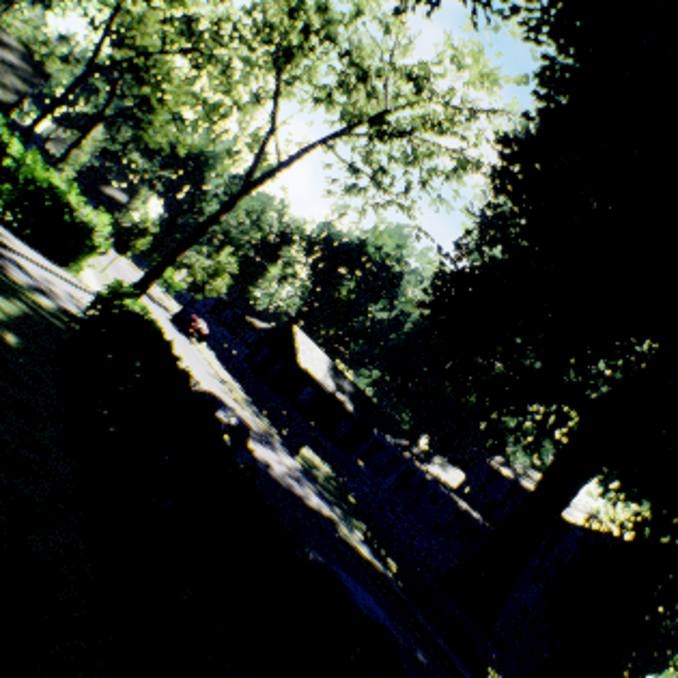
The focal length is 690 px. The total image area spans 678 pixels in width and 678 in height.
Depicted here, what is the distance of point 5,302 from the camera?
20646mm

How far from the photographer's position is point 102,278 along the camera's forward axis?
4485cm

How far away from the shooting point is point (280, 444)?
42549 mm

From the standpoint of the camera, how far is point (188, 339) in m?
57.5

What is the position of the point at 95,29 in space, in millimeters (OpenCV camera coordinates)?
(-20000, -26477, 61492)

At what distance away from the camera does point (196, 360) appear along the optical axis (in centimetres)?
4780

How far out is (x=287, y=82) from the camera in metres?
39.8

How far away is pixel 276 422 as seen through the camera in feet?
157

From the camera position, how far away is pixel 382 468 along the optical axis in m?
56.6

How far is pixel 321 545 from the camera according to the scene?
25188mm
